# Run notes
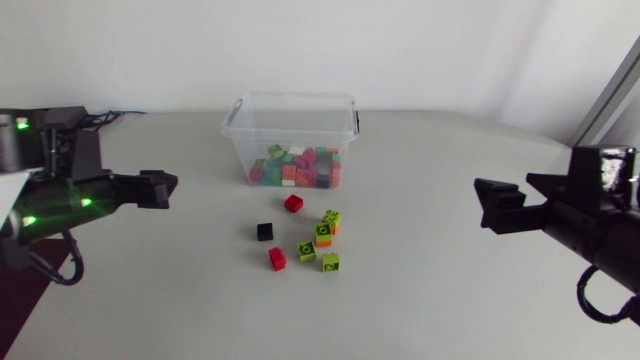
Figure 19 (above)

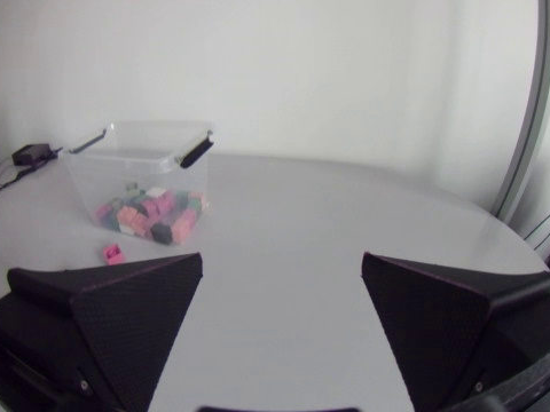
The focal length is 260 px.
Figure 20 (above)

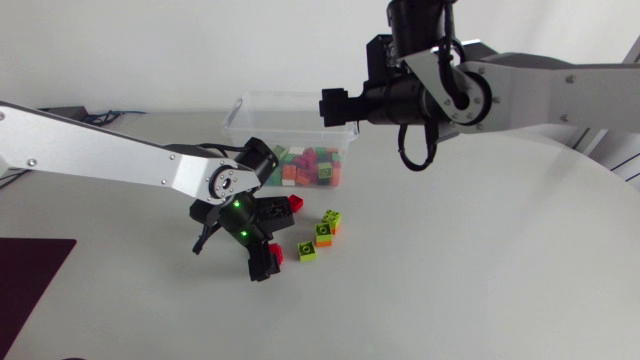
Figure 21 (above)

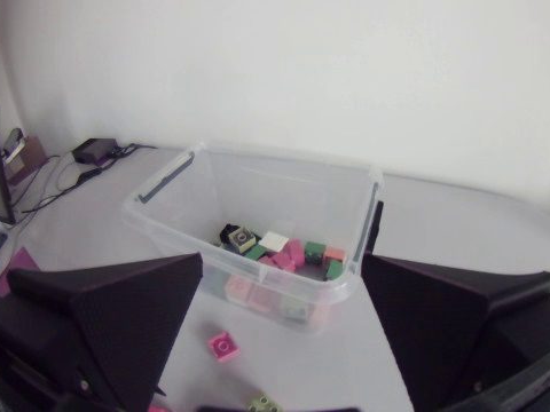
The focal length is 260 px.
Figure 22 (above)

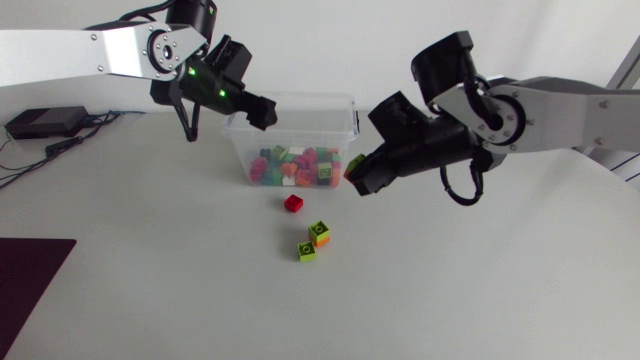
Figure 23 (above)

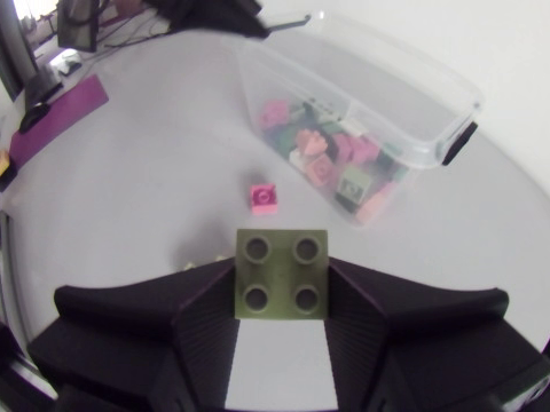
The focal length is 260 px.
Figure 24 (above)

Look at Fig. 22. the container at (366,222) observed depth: 241 mm
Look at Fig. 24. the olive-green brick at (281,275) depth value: 81 mm
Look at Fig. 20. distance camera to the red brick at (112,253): 387 mm
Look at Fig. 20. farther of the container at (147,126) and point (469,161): point (469,161)
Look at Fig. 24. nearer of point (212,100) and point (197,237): point (197,237)
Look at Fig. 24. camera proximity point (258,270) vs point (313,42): point (258,270)
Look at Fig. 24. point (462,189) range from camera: 349 mm
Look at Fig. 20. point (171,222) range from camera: 408 mm
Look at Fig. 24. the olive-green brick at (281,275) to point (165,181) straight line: 327 mm
